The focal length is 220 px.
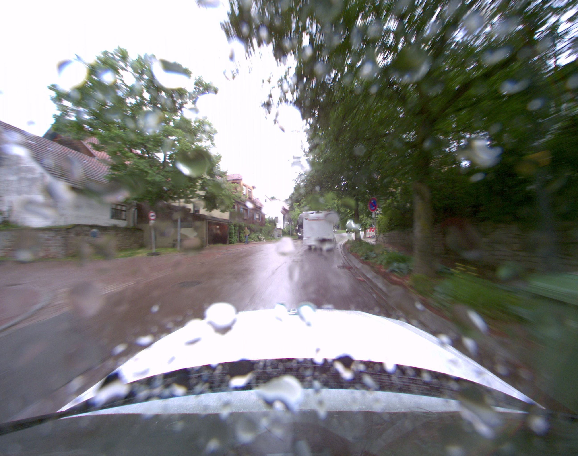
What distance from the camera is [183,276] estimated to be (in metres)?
7.17

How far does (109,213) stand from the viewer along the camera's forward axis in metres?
18.1

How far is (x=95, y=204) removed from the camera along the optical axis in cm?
1703

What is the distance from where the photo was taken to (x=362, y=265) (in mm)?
7790

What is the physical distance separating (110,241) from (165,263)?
10621 millimetres

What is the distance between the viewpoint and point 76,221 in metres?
15.5

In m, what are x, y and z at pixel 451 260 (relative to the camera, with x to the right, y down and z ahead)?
(6.10, 1.30, 8.34)

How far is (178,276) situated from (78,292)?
7.67 feet

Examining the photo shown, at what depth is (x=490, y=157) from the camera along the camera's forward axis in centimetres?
773

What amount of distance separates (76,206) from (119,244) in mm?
4009

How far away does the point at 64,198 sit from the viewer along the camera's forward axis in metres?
14.7

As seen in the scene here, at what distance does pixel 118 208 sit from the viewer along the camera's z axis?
69.7 ft

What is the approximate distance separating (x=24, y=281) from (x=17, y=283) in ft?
0.49

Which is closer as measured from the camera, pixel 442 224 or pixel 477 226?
pixel 477 226

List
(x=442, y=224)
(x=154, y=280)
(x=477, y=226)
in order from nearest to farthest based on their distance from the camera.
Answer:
(x=154, y=280) → (x=477, y=226) → (x=442, y=224)

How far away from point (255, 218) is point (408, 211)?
22.4 metres

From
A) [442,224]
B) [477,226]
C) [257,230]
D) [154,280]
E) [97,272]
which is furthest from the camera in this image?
[257,230]

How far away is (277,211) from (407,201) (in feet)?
116

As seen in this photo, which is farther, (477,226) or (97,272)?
(97,272)

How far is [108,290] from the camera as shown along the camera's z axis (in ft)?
18.4

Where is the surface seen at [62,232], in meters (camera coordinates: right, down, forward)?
(-14.64, 0.34, 13.74)

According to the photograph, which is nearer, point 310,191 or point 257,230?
point 310,191

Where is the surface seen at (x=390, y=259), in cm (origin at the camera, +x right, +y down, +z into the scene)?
(317, 108, 707)
